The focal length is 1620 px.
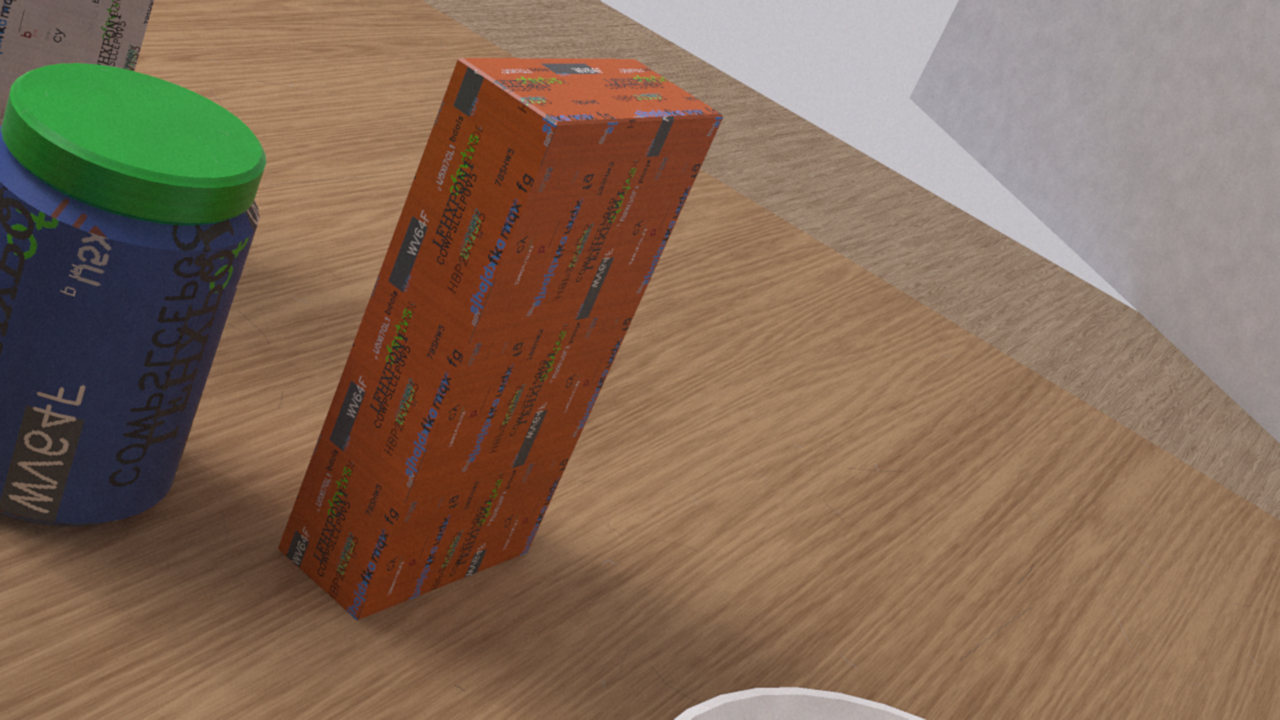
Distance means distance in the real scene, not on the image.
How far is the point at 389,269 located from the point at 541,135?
69mm

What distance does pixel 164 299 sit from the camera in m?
0.448

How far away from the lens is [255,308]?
64.1 centimetres

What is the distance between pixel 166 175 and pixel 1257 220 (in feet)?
13.746

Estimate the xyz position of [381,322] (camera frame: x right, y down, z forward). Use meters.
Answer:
(-0.076, -0.011, 0.473)

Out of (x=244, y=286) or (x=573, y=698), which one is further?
(x=244, y=286)

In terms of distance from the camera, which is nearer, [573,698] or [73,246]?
[73,246]

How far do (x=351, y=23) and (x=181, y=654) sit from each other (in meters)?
0.612

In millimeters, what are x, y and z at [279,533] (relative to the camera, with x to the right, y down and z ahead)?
(-116, 56, 521)

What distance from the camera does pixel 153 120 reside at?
458 mm

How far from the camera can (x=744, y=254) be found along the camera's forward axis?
3.000 feet

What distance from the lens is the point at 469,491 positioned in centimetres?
50.6

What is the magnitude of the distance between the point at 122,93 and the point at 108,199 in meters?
0.050

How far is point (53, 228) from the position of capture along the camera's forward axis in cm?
43.1

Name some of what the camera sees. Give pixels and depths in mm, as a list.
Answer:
- jar [112, 283]: 438 mm

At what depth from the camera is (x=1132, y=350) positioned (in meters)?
4.220

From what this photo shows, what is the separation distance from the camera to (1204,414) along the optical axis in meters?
4.002

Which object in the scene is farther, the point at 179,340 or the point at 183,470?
the point at 183,470
